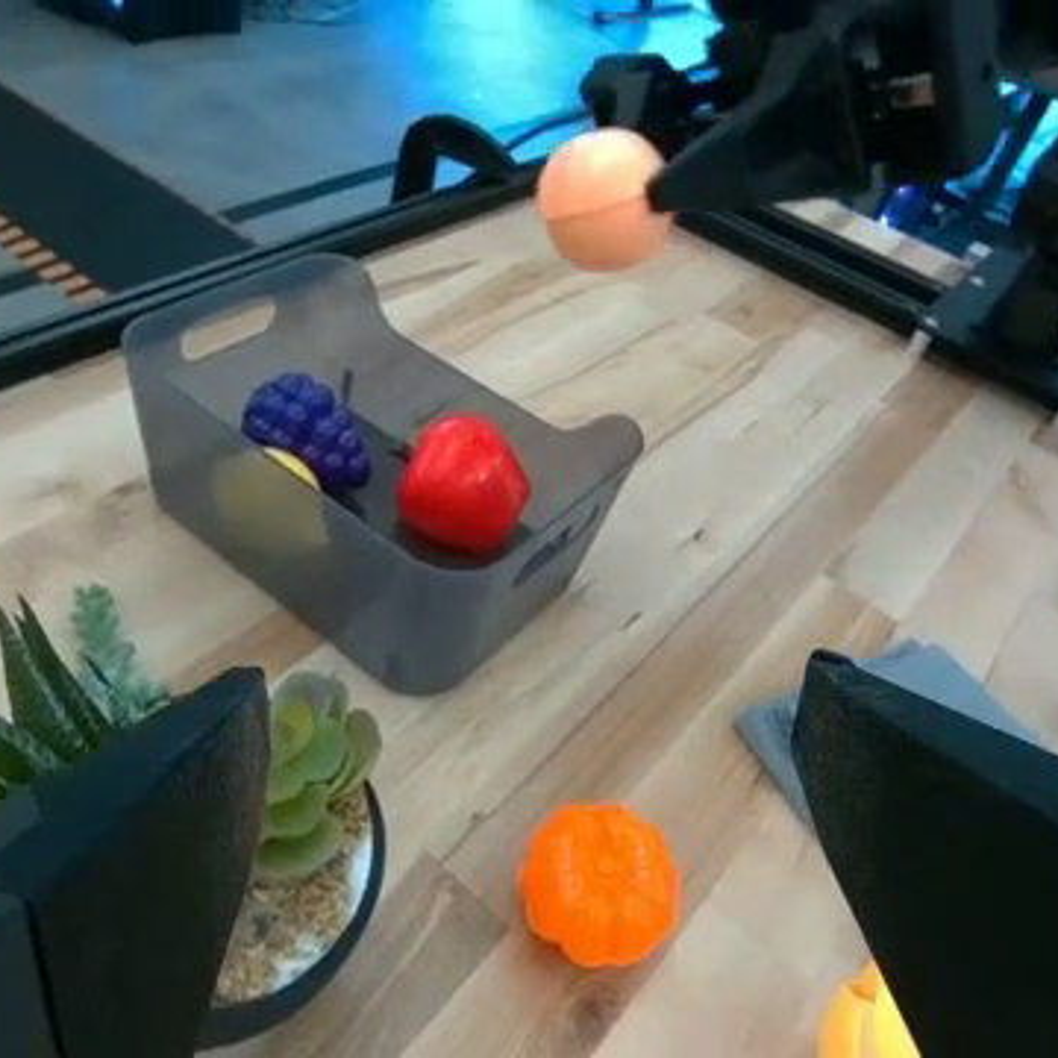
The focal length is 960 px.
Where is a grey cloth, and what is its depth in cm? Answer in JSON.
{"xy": [930, 662], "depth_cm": 42.6}
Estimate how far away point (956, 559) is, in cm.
50.9
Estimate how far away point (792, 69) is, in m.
0.325
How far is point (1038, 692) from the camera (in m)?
0.446
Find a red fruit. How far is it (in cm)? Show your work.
Pixel: (465, 489)
Endpoints: (440, 543), (492, 424)
Apparent size = √((492 - 440)² + (543 - 424)²) = 130 px
Actual size ≈ 5.8 cm
Depth = focal length × actual size / apparent size = 960 × 5.8 / 130 = 42.8 cm
